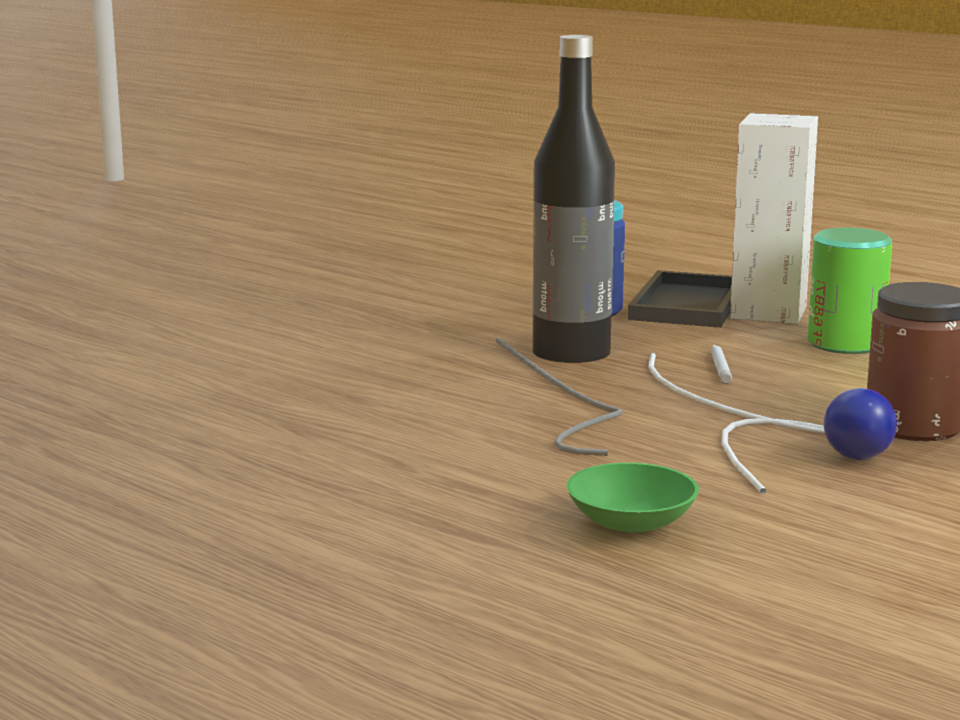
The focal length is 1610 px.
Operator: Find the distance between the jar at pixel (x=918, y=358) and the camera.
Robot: around 129 cm
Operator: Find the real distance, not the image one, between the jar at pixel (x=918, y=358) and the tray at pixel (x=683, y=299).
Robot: around 46 cm
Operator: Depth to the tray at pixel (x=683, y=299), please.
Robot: around 173 cm
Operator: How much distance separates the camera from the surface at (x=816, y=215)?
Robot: around 214 cm
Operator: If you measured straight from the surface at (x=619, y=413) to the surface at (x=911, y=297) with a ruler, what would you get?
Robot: around 26 cm
